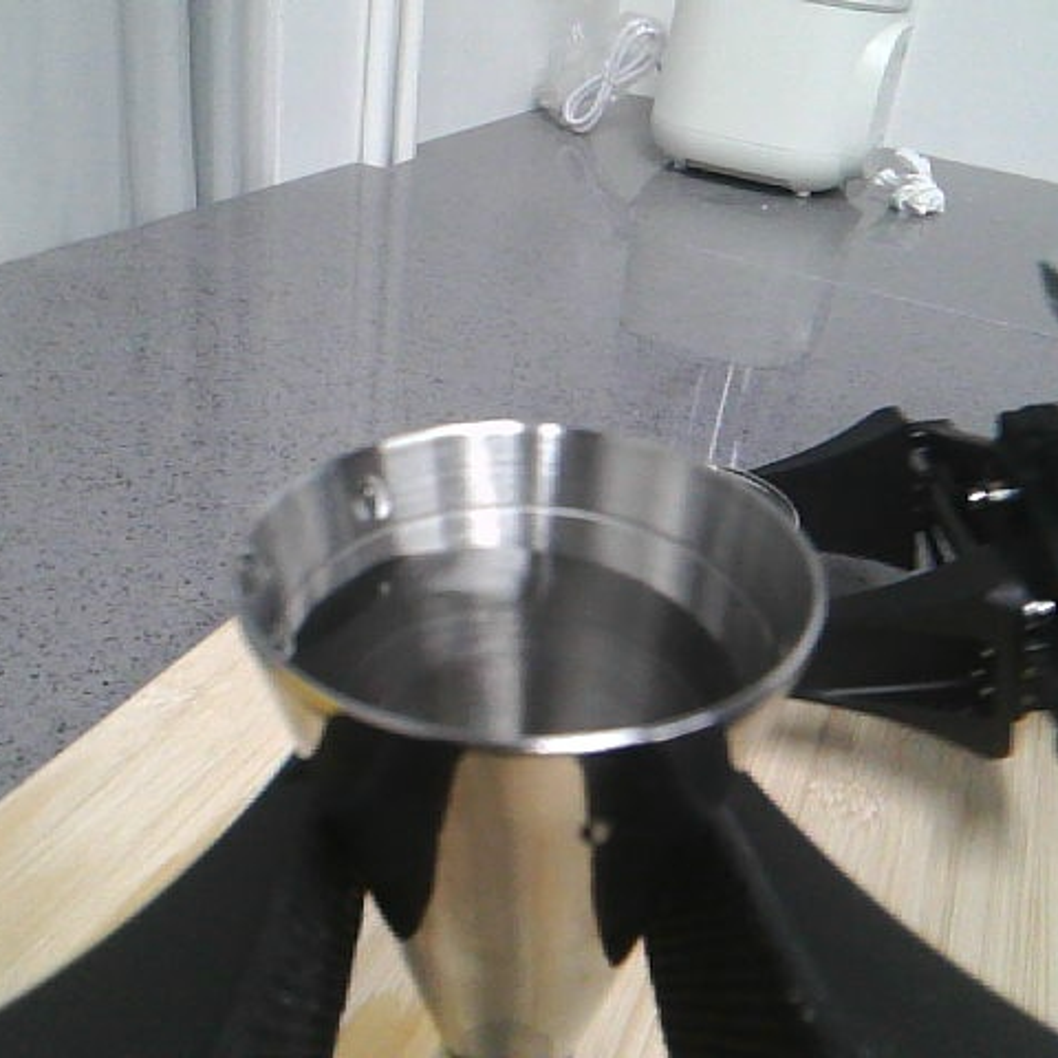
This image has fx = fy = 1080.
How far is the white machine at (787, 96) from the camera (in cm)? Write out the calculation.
Physical size: about 21.5 cm
Endpoints: (655, 96), (891, 96)
Size in pixels = 891 - 655 = 236 px
Depth = focal length * physical size / size in pixels = 1080 * 21.5 / 236 = 98.4 cm
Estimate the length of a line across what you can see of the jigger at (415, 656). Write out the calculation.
Physical size: about 4.0 cm
Endpoints: (246, 556), (686, 817)
Size in pixels = sqrt((686 - 246)^2 + (817 - 556)^2) = 512 px
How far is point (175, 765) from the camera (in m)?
0.28
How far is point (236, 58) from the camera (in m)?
0.74
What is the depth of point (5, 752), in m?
0.30
